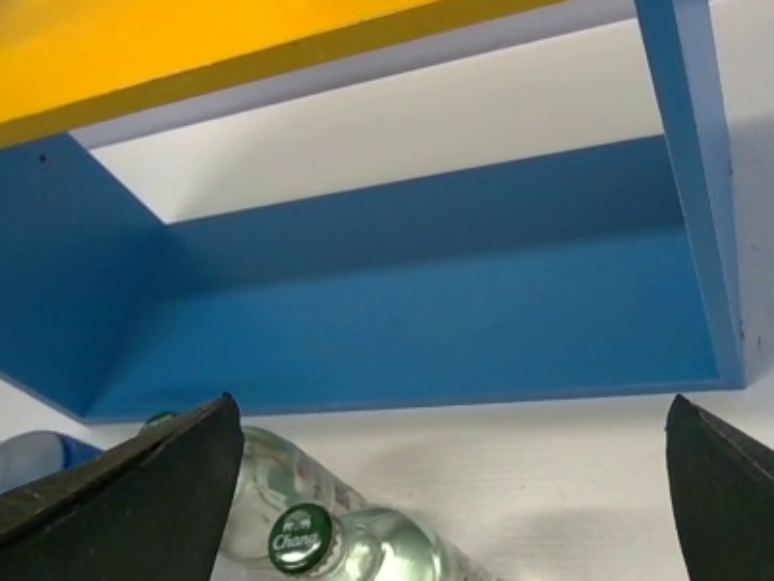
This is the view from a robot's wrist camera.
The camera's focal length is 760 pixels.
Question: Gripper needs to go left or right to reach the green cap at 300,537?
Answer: left

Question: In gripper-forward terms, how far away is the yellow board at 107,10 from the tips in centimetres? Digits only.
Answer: 24.1

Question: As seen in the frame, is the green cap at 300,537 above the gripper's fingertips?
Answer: no

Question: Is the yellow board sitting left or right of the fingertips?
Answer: left

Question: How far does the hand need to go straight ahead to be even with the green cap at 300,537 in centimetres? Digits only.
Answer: 3.7

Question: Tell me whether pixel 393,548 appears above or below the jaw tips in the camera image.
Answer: below

